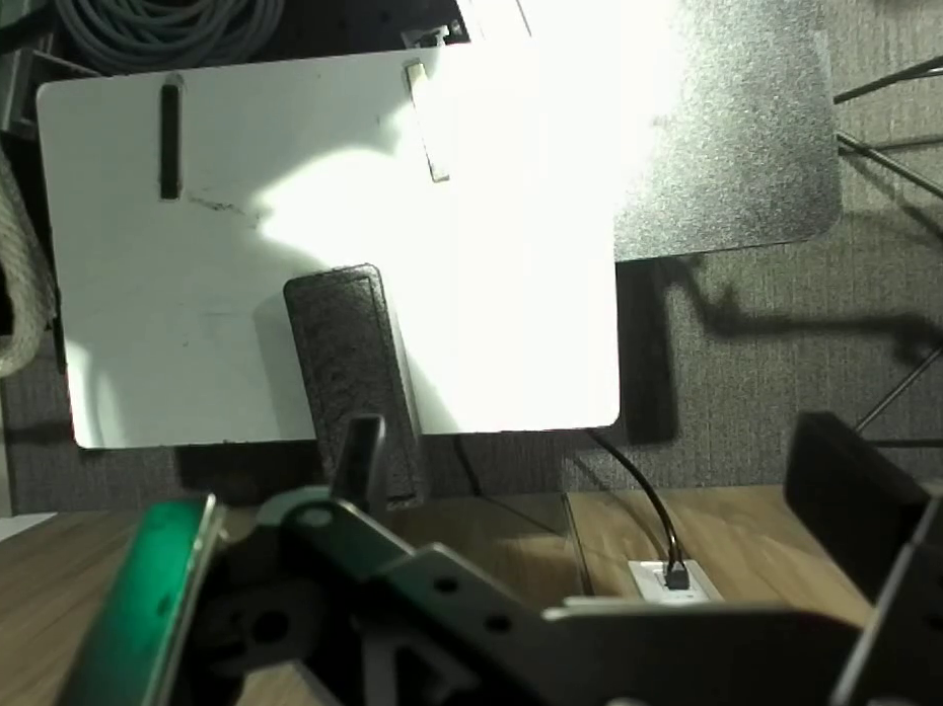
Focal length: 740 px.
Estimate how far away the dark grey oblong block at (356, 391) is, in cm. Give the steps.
Real span ≈ 5.2 cm
Edges: (308, 402), (410, 379)
Apparent span = √((410 - 308)² + (402 - 379)²) = 105 px
Depth = focal length × real span / apparent span = 740 × 5.2 / 105 = 36.6 cm
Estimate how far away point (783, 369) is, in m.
1.272
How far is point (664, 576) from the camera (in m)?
0.866
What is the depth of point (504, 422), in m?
0.390
